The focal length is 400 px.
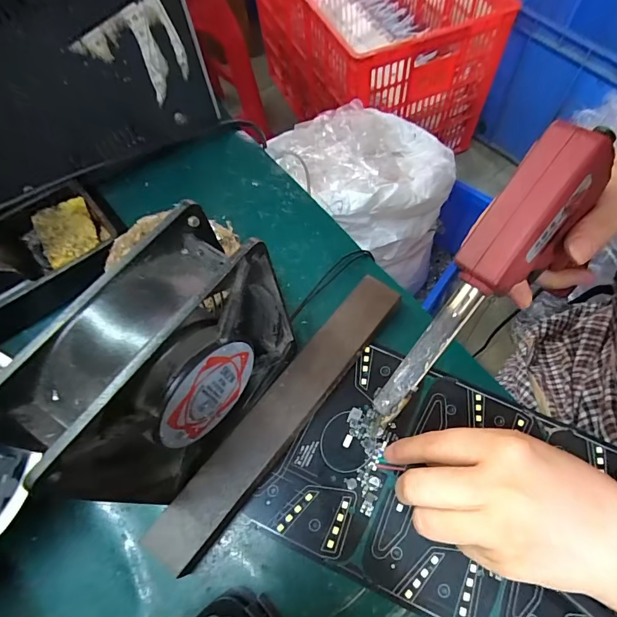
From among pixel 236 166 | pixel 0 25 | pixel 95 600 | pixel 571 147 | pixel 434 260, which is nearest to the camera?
pixel 571 147

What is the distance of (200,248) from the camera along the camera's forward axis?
18.4 centimetres

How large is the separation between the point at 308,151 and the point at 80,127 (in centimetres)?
50.8

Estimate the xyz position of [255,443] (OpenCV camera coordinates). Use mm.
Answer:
(-30, 80, 230)

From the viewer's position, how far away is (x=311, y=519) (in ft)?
0.729

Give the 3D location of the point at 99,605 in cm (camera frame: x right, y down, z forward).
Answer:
(-11.2, 16.2, 21.4)

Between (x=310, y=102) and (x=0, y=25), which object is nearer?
(x=0, y=25)

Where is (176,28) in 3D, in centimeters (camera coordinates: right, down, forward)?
(-8.3, -18.0, 29.8)

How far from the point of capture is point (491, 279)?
184mm

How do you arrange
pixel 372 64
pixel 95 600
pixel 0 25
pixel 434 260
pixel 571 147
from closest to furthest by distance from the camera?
pixel 571 147
pixel 95 600
pixel 0 25
pixel 372 64
pixel 434 260

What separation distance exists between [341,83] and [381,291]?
3.698ft

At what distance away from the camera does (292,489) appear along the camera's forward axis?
23.1 centimetres

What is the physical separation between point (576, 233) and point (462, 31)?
1041 mm

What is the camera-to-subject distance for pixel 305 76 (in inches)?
47.86

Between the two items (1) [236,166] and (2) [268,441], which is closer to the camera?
(2) [268,441]

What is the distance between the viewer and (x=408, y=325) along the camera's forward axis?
0.276 m

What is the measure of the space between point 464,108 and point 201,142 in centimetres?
113.3

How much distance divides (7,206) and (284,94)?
4.498 feet

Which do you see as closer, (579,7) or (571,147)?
(571,147)

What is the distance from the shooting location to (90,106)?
11.77 inches

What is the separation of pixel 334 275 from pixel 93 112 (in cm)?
19.2

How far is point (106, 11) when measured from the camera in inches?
10.62

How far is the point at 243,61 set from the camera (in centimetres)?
128.2
